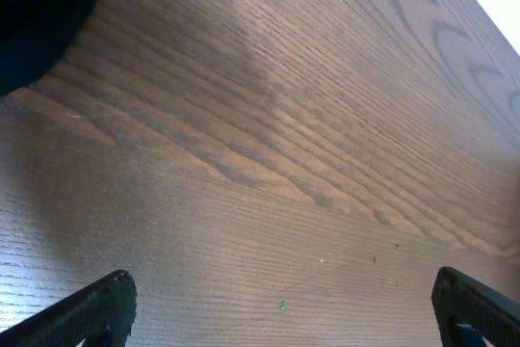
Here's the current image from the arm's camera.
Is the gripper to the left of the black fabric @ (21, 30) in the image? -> no
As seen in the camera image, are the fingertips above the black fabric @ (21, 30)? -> no
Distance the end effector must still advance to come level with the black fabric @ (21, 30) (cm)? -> 8.6 cm
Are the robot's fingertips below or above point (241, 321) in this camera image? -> above
